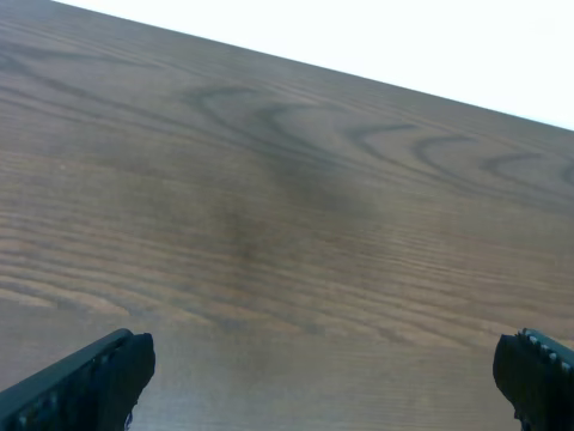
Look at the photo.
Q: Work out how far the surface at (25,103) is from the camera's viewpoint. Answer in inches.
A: 17.0
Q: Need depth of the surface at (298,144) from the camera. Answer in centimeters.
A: 47.0
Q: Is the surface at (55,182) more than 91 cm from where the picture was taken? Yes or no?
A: No.
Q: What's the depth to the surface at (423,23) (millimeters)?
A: 448
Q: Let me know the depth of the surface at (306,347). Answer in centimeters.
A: 37.6
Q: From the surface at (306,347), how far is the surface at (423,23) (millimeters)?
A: 393
